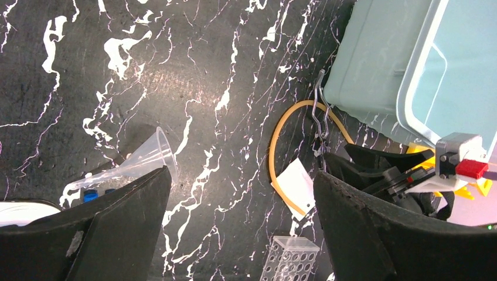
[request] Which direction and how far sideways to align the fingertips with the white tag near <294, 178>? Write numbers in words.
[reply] Right three inches
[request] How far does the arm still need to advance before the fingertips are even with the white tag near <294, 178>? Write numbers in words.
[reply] Five inches
